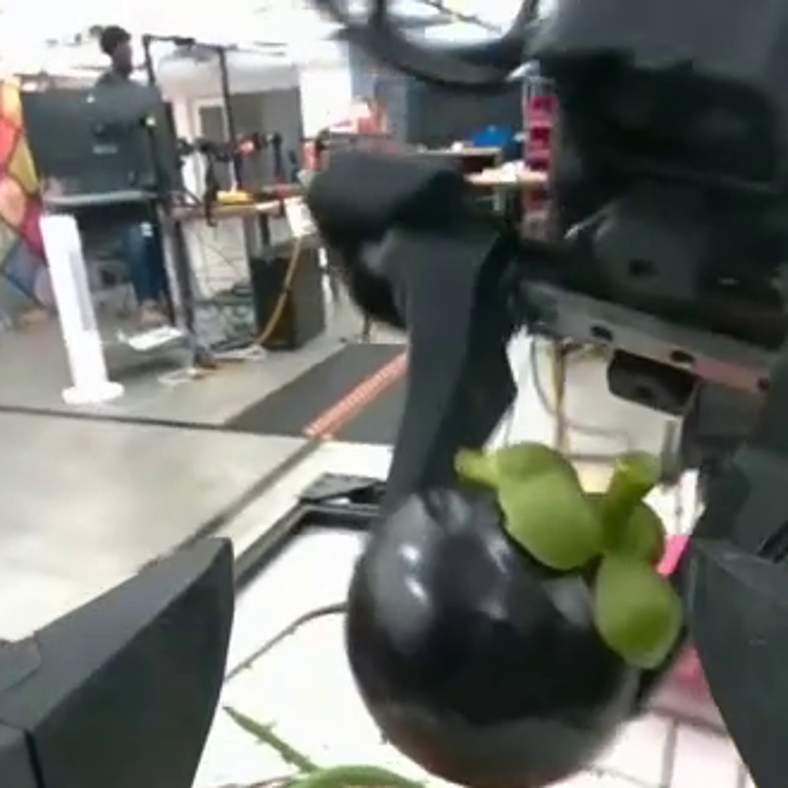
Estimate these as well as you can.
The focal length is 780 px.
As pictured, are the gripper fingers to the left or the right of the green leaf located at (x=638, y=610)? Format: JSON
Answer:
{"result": "left"}
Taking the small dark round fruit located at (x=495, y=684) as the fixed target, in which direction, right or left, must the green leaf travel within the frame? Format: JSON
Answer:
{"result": "left"}
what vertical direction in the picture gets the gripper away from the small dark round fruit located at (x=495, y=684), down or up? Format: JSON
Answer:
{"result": "up"}
